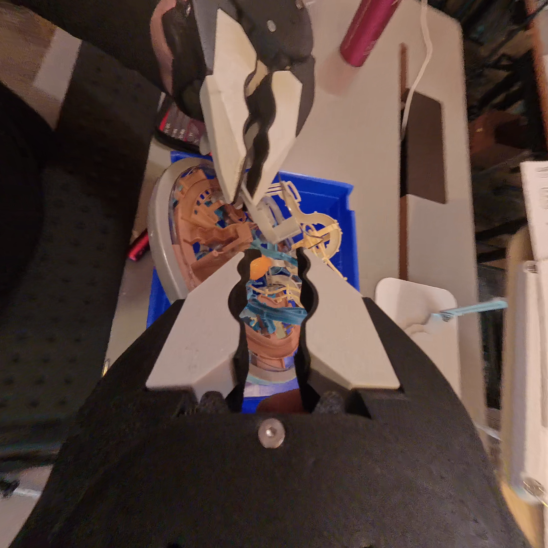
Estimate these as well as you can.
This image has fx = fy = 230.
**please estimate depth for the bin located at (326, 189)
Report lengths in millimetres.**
approximately 294 millimetres

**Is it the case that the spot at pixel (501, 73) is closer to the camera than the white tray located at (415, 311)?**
nope

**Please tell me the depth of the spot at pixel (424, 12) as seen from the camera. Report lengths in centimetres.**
approximately 55 centimetres

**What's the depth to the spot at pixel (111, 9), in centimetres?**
approximately 18 centimetres

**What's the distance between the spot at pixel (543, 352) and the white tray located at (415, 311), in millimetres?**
approximately 188 millimetres

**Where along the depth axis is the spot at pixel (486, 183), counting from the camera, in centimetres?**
approximately 198 centimetres

